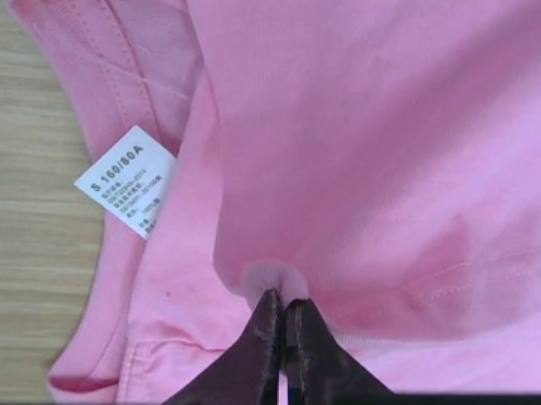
Input: Tell me: the surface at <291, 321> or the surface at <442, 386>, which is nearer the camera?
[1] the surface at <442, 386>
[2] the surface at <291, 321>
Output: [2]
Input: For the log: distance between the surface at <302, 280> and the surface at <106, 258>? A rough figure will do.
Output: 4in
Input: please estimate depth for the surface at <360, 36>
[1] 5in
[2] 7in
Output: [2]
Input: Tell me which of the surface at <106, 258> and the surface at <98, 65> is more distant from the lens.
[1] the surface at <106, 258>
[2] the surface at <98, 65>
Output: [1]
Input: distance from camera to the surface at <516, 231>?
[1] 3in
[2] 5in
[3] 8in
[4] 13in
Output: [3]
Input: Does the surface at <302, 280> fall at a range of less than 3in from the camera?
[1] No
[2] Yes
Output: [1]
